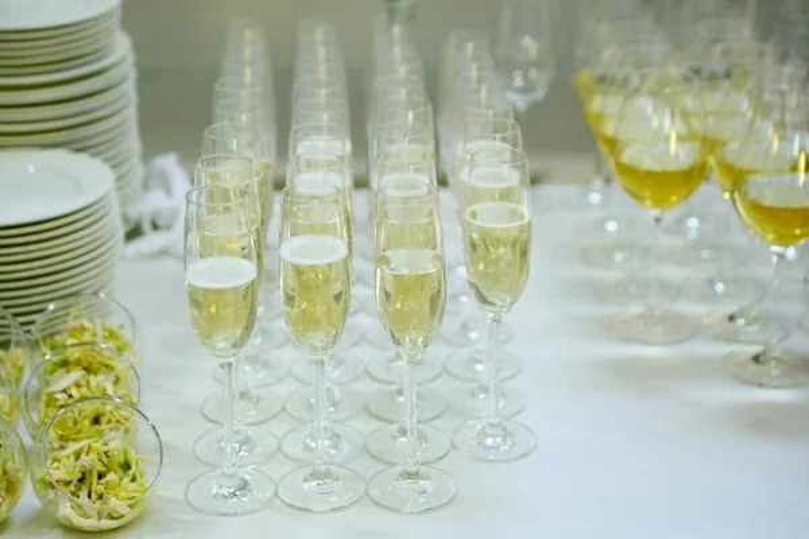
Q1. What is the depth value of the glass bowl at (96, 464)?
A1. The range from the camera to the glass bowl at (96, 464) is 114.1 centimeters.

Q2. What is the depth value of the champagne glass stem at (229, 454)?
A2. The range from the camera to the champagne glass stem at (229, 454) is 120.7 centimeters.

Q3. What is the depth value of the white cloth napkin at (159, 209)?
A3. The range from the camera to the white cloth napkin at (159, 209) is 163.1 centimeters.

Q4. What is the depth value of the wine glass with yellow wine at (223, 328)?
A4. The range from the camera to the wine glass with yellow wine at (223, 328) is 115.9 centimeters.

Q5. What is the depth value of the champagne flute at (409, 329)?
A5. The range from the camera to the champagne flute at (409, 329) is 115.7 centimeters.

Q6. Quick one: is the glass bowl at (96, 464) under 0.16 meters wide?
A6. Yes.

